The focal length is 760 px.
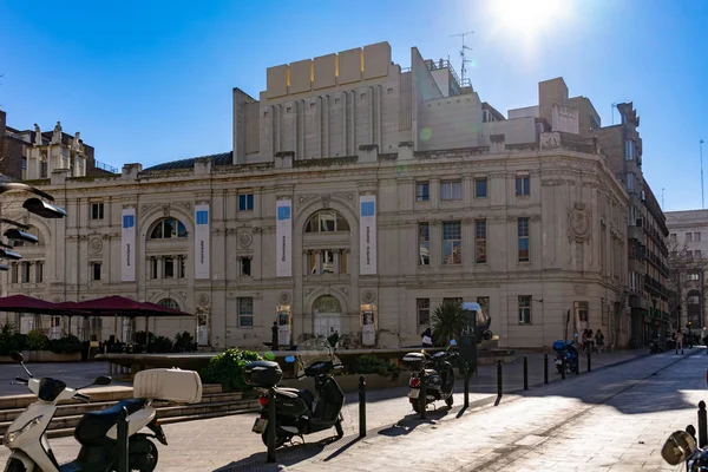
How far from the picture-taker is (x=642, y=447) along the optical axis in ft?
36.0

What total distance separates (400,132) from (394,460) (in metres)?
42.9

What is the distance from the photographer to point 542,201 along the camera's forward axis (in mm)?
43938

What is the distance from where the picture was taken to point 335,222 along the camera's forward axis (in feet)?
157

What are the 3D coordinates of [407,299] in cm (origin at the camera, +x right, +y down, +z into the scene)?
(324, 381, 4566)

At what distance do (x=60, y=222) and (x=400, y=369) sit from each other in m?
37.4

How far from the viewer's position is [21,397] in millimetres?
12289

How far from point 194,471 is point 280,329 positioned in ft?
125

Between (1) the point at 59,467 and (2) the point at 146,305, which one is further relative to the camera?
(2) the point at 146,305

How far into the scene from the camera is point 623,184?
203 feet

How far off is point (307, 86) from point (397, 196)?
14.4 metres

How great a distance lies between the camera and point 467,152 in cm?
4506

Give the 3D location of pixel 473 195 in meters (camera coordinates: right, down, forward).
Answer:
(7.12, -2.42, 45.00)

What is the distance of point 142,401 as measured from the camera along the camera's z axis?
27.0 feet

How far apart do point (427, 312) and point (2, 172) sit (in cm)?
4061

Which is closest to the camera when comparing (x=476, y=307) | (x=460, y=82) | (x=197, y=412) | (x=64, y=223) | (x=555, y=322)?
(x=197, y=412)

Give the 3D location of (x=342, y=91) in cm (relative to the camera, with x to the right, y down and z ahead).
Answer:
(-80, -1037, 5431)

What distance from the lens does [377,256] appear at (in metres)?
46.1

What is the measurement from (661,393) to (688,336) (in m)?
55.5

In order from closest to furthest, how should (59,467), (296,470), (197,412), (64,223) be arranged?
(59,467)
(296,470)
(197,412)
(64,223)

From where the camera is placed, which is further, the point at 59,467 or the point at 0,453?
the point at 0,453

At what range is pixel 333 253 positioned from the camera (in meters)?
47.5

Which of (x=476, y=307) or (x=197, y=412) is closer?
(x=197, y=412)
